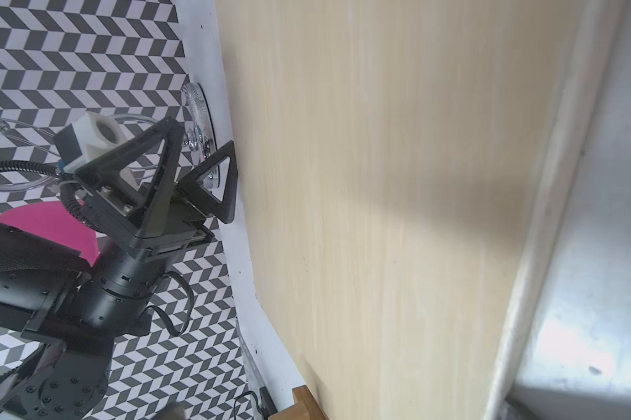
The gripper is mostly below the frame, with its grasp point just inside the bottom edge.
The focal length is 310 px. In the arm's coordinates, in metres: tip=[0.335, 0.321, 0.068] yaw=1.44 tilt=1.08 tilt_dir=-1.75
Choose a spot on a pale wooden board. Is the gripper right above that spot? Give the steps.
Pale wooden board: at (396, 64)
Going straight down, the gripper lands at: (430, 353)
Offset right in the image ≈ -0.032 m
Offset up in the image ≈ 0.093 m
Image right, in the arm's axes = (cos(yaw), sin(yaw)) = (cos(1.44), sin(1.44)) = (0.130, 0.991)
Image up, in the arm's axes = (-sin(yaw), cos(yaw)) = (-0.991, 0.130)
Move = offset right × image right + offset up × image up = -0.032 × (0.130, 0.991) + 0.093 × (-0.991, 0.130) = (-0.096, -0.020) m
Goal = tip + move = (0.335, 0.321) + (-0.096, -0.020) = (0.239, 0.301) m
Length of the move = √((-0.096)² + (-0.020)²) = 0.098 m
Lined up (within 0.02 m)? 0.098 ≥ 0.02, so no
